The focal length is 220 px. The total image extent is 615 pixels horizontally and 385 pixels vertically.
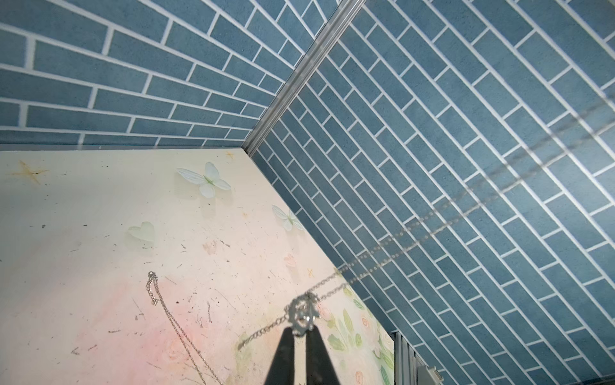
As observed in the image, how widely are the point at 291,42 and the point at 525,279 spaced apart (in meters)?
0.750

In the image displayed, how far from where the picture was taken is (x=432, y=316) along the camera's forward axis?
61.9 cm

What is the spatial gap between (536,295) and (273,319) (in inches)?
24.62

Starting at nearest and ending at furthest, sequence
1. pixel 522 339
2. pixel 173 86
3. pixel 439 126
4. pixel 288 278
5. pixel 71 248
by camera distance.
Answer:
pixel 71 248, pixel 173 86, pixel 288 278, pixel 439 126, pixel 522 339

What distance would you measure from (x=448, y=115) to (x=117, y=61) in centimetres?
62.8

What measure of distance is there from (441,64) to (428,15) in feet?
0.326

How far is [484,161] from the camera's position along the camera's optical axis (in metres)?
0.493

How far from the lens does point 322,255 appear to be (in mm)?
620

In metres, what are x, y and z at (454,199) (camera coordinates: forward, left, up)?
(0.533, -0.382, 0.016)

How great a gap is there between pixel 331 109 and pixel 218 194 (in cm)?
36.9

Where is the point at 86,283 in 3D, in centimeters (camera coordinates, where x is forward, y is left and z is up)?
(23.9, 23.7, -8.0)

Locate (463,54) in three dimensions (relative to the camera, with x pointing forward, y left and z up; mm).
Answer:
(465, -352, 306)

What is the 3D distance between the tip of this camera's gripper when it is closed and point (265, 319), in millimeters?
308

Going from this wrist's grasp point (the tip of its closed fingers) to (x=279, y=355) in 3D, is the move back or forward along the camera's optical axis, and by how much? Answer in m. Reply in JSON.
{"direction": "back", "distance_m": 0.021}

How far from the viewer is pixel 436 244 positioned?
1.877ft

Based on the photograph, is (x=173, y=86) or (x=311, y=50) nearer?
(x=173, y=86)

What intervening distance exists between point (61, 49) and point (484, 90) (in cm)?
71.2

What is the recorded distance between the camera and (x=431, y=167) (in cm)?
53.6

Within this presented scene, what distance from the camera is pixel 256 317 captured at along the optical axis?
0.360 m

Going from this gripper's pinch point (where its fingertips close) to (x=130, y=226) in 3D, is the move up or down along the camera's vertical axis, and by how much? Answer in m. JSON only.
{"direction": "up", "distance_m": 0.025}

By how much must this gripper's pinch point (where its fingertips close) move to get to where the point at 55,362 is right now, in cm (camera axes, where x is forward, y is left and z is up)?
(9.8, 22.2, -8.1)

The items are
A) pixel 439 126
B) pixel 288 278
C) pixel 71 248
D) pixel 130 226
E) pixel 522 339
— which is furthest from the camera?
pixel 522 339

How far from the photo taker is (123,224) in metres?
0.300

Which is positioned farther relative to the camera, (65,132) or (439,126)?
(439,126)

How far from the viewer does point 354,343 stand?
49.3 centimetres

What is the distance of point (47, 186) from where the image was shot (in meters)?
0.265
